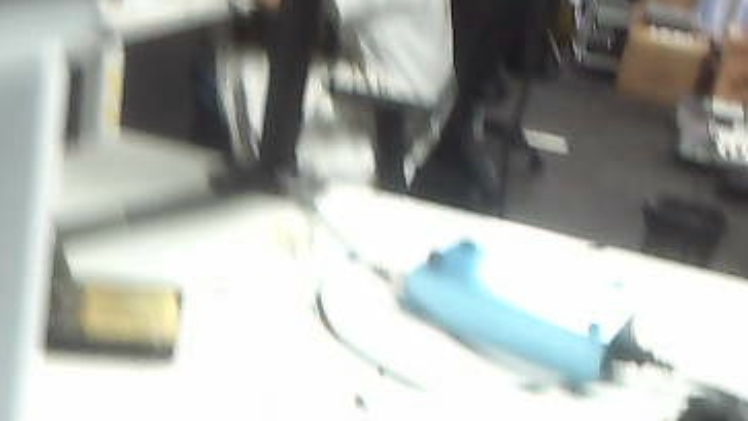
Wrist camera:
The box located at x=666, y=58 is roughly 0.4 m across.
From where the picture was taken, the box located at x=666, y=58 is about 4.4 m away.
